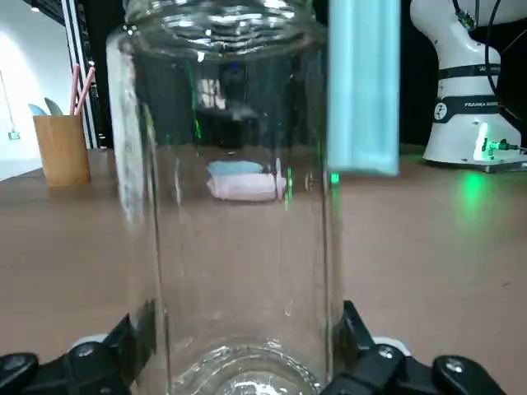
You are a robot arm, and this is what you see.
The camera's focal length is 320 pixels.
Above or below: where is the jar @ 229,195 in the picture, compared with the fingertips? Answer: In the picture, the jar @ 229,195 is above the fingertips.
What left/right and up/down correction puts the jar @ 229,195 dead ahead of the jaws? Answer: Depth aside, aligning with the jar @ 229,195 needs a move of 2 millimeters to the left and 59 millimeters up.
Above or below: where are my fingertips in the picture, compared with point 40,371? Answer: The fingertips appear above point 40,371 in the picture.
